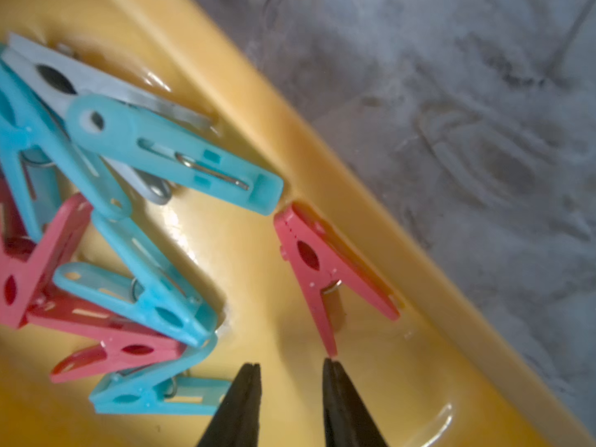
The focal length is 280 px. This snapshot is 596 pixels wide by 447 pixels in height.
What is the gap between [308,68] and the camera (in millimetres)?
89

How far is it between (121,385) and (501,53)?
173 mm

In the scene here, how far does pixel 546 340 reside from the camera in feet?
0.398

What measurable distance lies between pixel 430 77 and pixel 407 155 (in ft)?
0.078

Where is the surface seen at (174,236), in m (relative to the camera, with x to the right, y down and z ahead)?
(-0.045, 0.004, 0.101)

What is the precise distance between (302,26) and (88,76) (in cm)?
6.4

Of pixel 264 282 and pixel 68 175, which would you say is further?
pixel 264 282

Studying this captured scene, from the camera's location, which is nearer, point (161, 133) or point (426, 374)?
point (161, 133)

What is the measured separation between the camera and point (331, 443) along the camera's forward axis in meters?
0.079

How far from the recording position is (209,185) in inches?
3.29

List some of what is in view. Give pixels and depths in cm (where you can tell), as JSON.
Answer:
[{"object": "lone red clothespin", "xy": [313, 259], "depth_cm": 9.9}, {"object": "box wall", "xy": [330, 179]}]

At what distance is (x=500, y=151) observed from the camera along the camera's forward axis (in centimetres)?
9.8

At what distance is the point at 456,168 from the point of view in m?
0.100

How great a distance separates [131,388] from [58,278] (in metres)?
0.047

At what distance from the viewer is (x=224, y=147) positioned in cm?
9.2

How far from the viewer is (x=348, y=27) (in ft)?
0.283

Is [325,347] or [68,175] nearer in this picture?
[68,175]

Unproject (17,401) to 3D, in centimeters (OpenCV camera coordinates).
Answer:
(-11.9, 7.0, 11.6)
